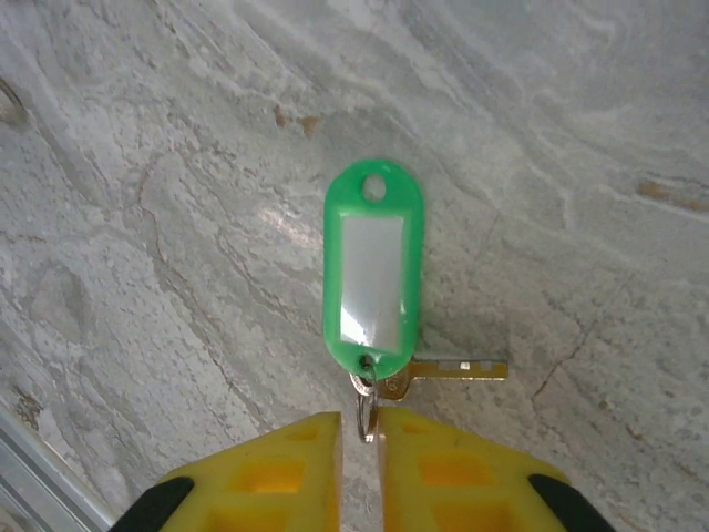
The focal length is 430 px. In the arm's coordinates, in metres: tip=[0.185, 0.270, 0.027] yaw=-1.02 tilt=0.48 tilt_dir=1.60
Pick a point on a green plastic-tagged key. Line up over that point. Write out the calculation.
Green plastic-tagged key: pixel (372, 232)
Where the gripper would land: (379, 405)
Gap right in the image ≈ -0.001 m
Gap up in the image ≈ 0.042 m
Image right, in the arm's axes = (cos(yaw), sin(yaw)) = (cos(-1.02), sin(-1.02)) = (0.523, -0.852)
Image up, in the arm's axes = (-sin(yaw), cos(yaw)) = (0.852, 0.523)
Move = gap right · image right + gap up · image up = -0.001 · (0.523, -0.852) + 0.042 · (0.852, 0.523) = (0.035, 0.023) m
Goal = tip + move = (0.185, 0.270) + (0.035, 0.023) = (0.220, 0.293) m
Distance to move = √(0.035² + 0.023²) = 0.042 m
Lined up before moving (within 0.02 m)? 0.042 ≥ 0.02, so no
